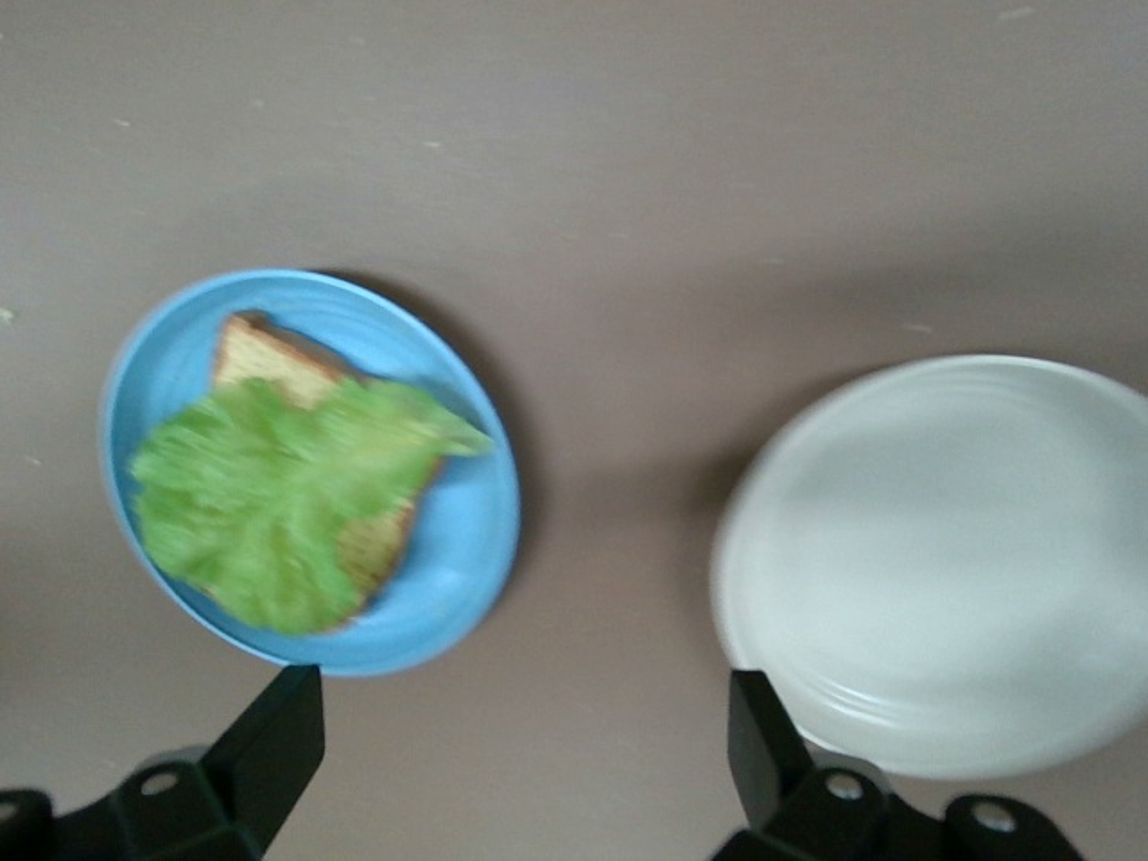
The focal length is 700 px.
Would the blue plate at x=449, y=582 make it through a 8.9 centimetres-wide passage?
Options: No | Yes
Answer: No
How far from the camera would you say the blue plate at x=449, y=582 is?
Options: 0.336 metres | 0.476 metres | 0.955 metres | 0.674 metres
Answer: 0.336 metres
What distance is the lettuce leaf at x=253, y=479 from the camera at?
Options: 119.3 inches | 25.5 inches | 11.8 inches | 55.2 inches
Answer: 11.8 inches
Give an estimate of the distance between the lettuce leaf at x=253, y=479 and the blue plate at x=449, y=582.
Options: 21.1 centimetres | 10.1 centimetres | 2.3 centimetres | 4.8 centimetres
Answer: 10.1 centimetres
